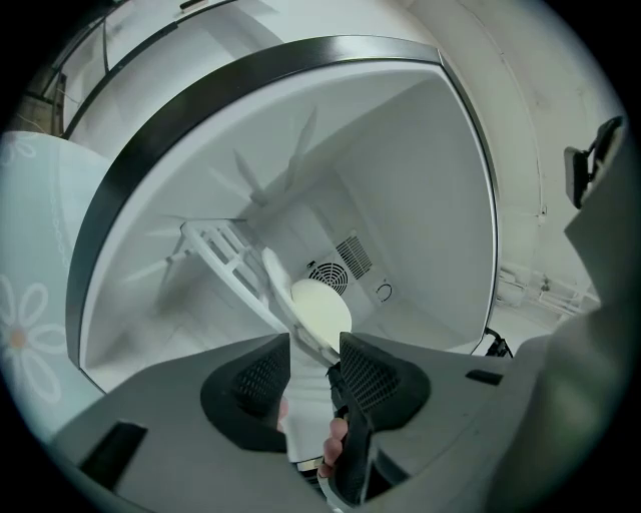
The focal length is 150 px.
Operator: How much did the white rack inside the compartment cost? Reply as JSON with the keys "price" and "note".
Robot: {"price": null, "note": "The photo doesn't show what the rack cost, so I can't tell."}
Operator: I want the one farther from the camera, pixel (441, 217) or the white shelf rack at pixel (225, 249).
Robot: Pixel (441, 217).
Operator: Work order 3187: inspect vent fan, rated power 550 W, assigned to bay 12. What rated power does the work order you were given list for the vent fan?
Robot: The work order lists a rated power of 550 W.
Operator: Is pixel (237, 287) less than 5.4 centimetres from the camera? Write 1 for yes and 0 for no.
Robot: 0
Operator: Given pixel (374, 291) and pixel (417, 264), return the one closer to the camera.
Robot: Pixel (417, 264).
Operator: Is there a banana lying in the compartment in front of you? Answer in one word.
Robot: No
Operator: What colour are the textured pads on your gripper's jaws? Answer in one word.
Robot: Black
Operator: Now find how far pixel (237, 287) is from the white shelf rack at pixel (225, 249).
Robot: 3.4 centimetres.
